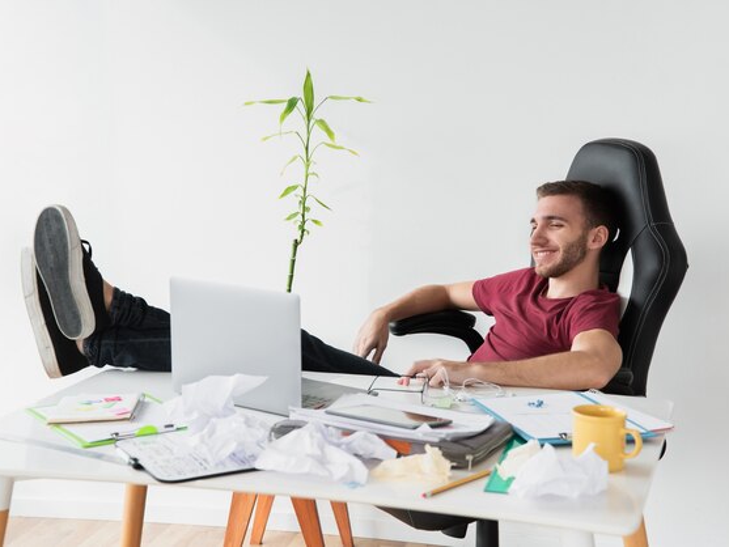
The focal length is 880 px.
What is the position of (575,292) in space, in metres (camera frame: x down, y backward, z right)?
(0.05, -2.22, 0.53)

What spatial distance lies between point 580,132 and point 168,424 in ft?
5.30

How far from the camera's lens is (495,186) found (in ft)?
8.71

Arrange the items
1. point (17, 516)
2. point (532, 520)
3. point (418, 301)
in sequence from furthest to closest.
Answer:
1. point (17, 516)
2. point (418, 301)
3. point (532, 520)

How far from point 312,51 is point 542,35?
2.28 ft

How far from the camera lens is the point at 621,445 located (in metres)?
1.24

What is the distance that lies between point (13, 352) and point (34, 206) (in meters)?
0.50

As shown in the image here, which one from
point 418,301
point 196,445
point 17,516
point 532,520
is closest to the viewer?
point 532,520

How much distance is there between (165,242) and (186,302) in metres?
1.32

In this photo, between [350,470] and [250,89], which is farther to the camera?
[250,89]

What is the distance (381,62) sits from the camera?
2680 mm

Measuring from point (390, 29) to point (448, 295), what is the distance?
0.83 metres

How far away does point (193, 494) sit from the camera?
290 cm

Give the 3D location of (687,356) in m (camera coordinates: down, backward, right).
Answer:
(0.24, -2.57, 0.94)

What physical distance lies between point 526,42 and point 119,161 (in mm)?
1328

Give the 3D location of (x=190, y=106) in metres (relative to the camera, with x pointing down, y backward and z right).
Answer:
(-0.53, -2.79, -0.55)

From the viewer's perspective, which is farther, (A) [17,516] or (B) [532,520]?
(A) [17,516]

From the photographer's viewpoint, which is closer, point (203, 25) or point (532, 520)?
point (532, 520)

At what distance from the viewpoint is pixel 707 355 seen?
2560 mm

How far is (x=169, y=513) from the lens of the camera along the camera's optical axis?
114 inches

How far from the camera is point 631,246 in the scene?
2.06 meters

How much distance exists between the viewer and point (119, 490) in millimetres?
2899

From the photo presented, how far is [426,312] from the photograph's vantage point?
2417 millimetres
